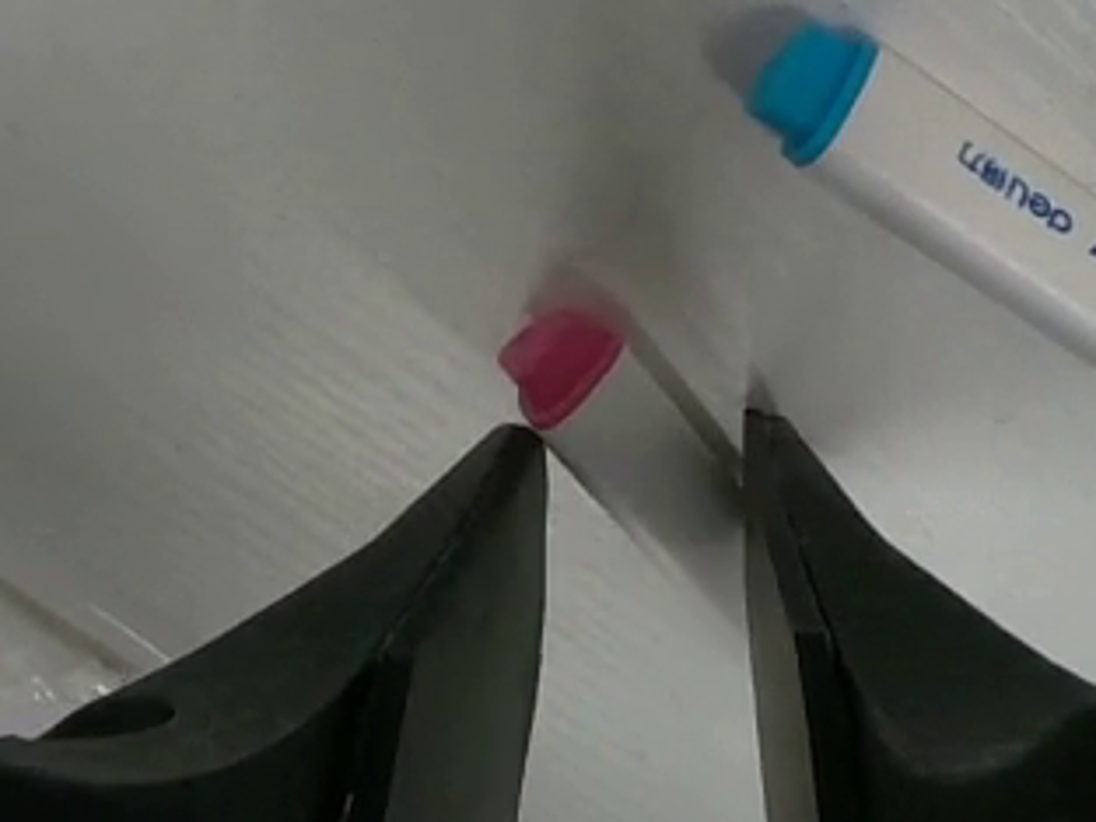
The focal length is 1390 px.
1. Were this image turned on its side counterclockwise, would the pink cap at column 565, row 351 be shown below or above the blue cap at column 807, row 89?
Below
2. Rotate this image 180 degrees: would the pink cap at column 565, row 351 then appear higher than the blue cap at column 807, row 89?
Yes
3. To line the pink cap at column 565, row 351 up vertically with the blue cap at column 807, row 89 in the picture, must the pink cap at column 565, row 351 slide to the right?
Yes
